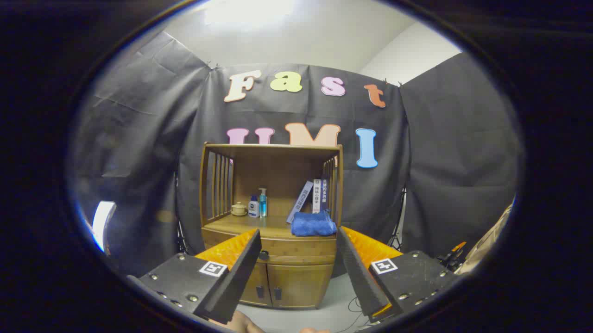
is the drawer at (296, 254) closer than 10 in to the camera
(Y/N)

N.

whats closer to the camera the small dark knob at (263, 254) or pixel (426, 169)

small dark knob at (263, 254)

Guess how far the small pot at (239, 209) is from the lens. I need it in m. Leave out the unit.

0.769

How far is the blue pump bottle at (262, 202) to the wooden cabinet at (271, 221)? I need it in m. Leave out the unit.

0.140

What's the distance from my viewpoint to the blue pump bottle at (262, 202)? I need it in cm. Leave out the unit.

81.3

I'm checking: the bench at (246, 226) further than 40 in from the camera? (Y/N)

N.

